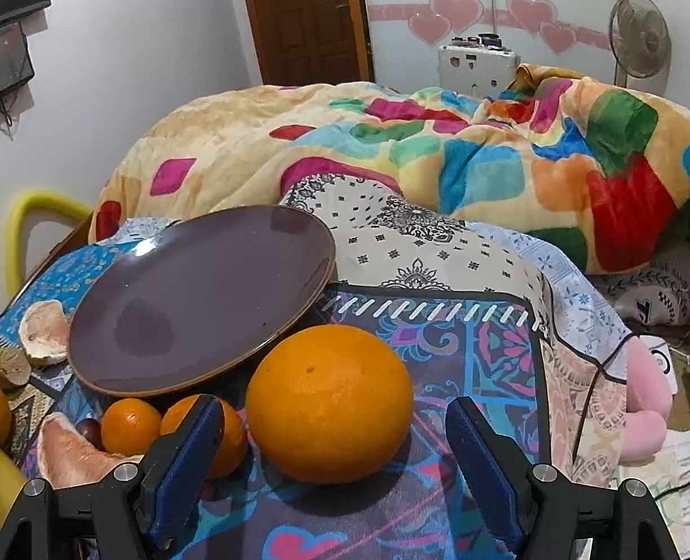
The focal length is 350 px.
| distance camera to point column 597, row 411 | 259 mm. |
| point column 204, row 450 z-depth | 85 mm. |
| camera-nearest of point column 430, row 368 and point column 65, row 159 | Point column 430, row 368. |
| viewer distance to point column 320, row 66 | 2249 mm. |
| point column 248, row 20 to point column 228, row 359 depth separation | 1908 mm. |
